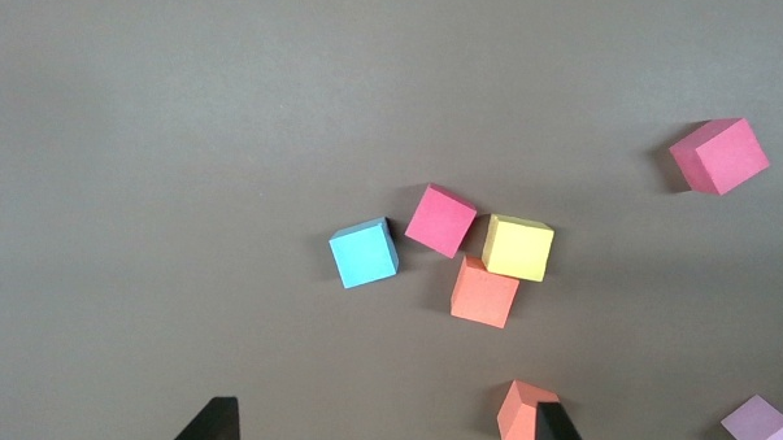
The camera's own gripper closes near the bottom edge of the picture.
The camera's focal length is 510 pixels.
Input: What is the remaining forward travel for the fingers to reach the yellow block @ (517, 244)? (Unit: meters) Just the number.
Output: 0.395
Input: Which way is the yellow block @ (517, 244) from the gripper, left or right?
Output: right
